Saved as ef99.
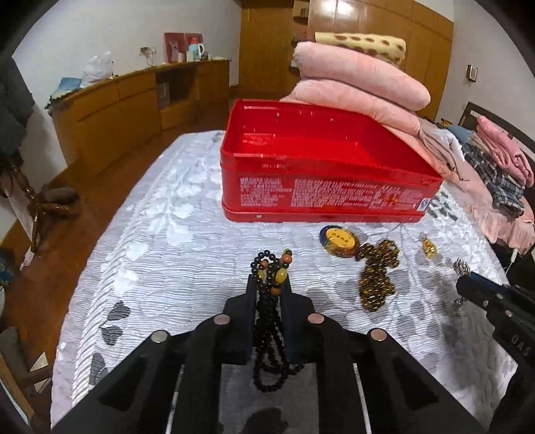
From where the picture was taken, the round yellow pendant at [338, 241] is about 7 inches away.
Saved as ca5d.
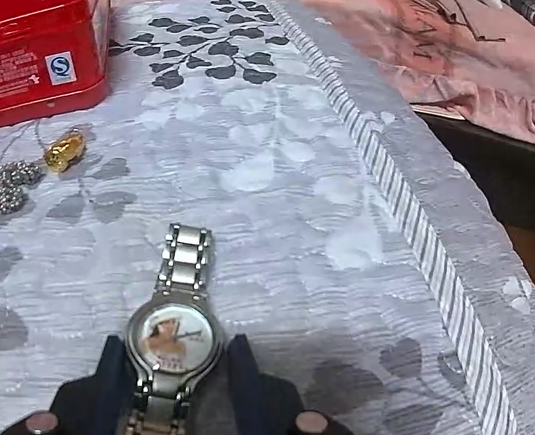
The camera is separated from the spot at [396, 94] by 10 inches.
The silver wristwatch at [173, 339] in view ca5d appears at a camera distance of 5 inches.
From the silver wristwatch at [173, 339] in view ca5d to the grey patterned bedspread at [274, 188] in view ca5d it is 3 inches.
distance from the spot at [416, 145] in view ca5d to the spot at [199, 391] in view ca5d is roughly 7 inches
